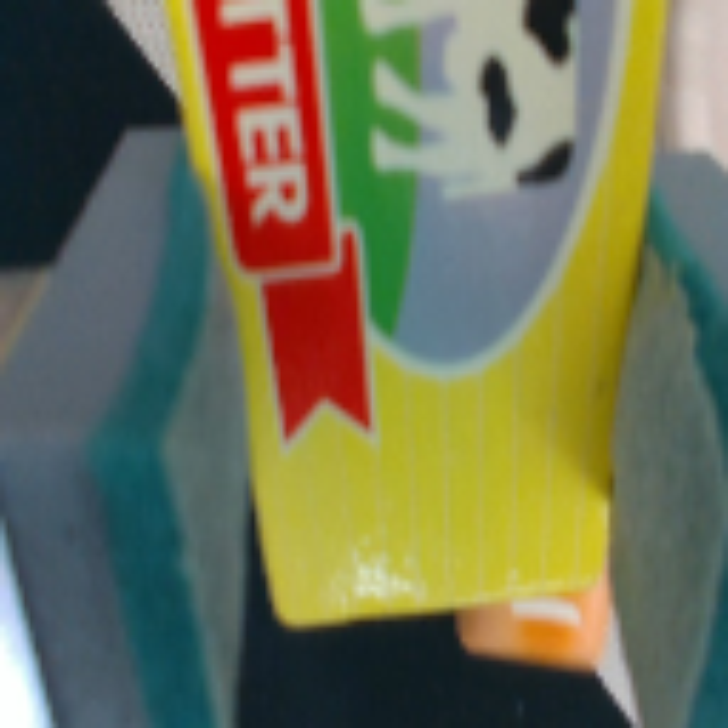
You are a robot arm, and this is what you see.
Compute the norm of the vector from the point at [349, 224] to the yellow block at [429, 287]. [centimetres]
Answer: It comes to 1.0 centimetres.
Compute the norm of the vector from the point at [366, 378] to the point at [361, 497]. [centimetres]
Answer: It comes to 1.4 centimetres.
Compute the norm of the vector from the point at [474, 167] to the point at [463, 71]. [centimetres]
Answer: It comes to 0.7 centimetres.
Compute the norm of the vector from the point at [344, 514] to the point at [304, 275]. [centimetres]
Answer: It comes to 2.7 centimetres.
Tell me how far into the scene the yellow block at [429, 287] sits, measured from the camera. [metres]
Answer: Looks like 0.077 metres.
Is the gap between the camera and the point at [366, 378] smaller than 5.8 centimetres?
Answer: no
